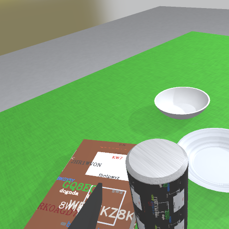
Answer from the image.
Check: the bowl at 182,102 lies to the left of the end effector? no
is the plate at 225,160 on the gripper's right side yes
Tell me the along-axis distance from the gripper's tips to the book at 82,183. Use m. roughly 0.200 metres
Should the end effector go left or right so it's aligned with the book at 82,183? left
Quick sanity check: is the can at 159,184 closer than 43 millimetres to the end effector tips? no
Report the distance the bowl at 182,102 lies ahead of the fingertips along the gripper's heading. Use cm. roughly 39.9 centimetres
